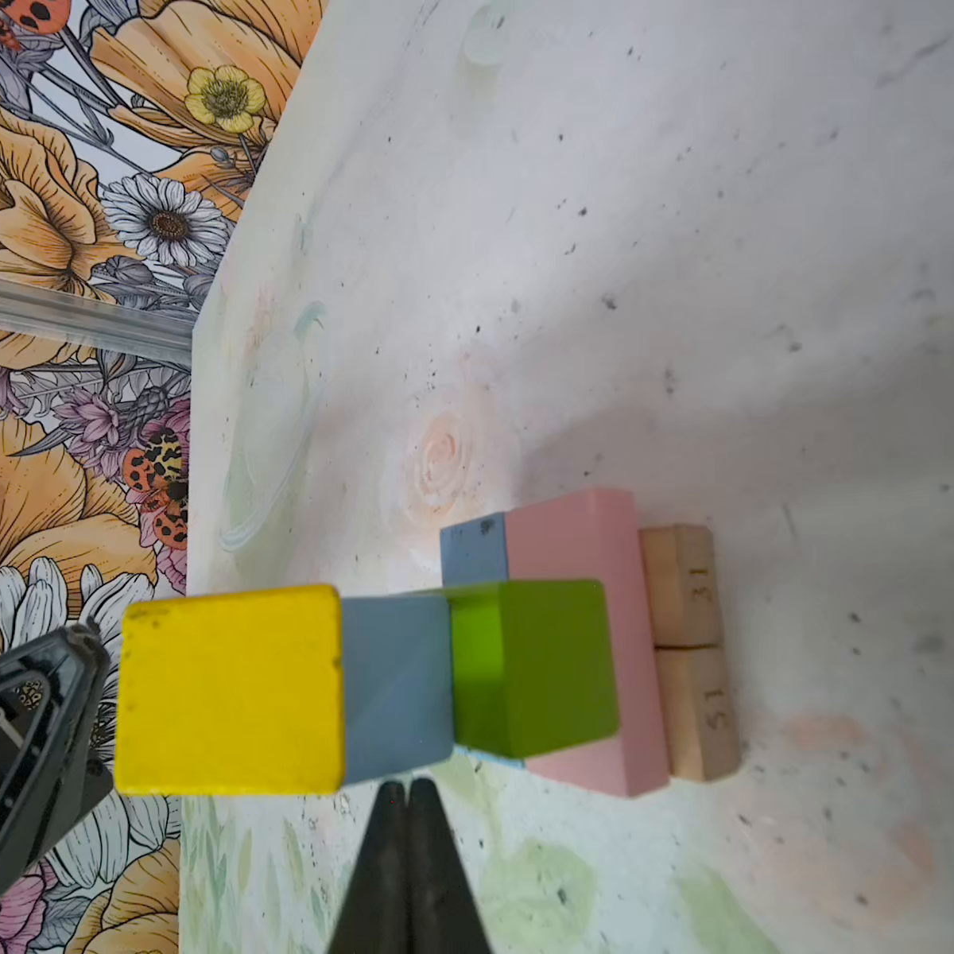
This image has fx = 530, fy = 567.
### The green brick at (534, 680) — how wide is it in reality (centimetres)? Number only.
3.3

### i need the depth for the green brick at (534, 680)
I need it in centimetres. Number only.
9.7

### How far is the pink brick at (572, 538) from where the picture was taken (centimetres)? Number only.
12.0

